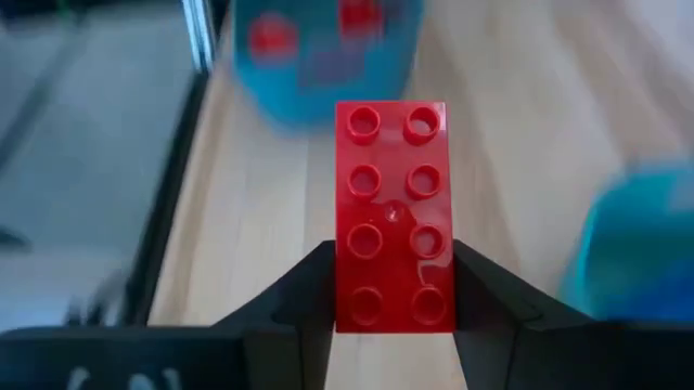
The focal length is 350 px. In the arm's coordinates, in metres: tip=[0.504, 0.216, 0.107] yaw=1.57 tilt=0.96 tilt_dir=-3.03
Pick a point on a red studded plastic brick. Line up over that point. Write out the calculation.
Red studded plastic brick: at (394, 275)
Where the gripper would land: (386, 256)
Offset right in the image ≈ 0.003 m
Offset up in the image ≈ -0.012 m
Image right, in the arm's axes = (cos(yaw), sin(yaw)) = (cos(1.57), sin(1.57)) = (0.001, 1.000)
Image up, in the arm's axes = (-sin(yaw), cos(yaw)) = (-1.000, 0.001)
Move = offset right × image right + offset up × image up = 0.003 × (0.001, 1.000) + (-0.012) × (-1.000, 0.001) = (0.012, 0.003) m
Target = tip + move = (0.504, 0.216) + (0.012, 0.003) = (0.516, 0.219) m
Length of the move = √(0.012² + 0.003²) = 0.012 m
Lined up to begin with (within 0.02 m)? 0.012 < 0.02, so yes
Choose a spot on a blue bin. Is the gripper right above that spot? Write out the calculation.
Blue bin: at (343, 68)
Where the gripper would land: (386, 256)
Offset right in the image ≈ -0.024 m
Offset up in the image ≈ 0.157 m
Image right, in the arm's axes = (cos(yaw), sin(yaw)) = (cos(1.57), sin(1.57)) = (0.001, 1.000)
Image up, in the arm's axes = (-sin(yaw), cos(yaw)) = (-1.000, 0.001)
Move = offset right × image right + offset up × image up = -0.024 × (0.001, 1.000) + 0.157 × (-1.000, 0.001) = (-0.157, -0.024) m
Target = tip + move = (0.504, 0.216) + (-0.157, -0.024) = (0.347, 0.192) m
Length of the move = √((-0.157)² + (-0.024)²) = 0.159 m
Lined up (within 0.02 m)? 0.159 ≥ 0.02, so no
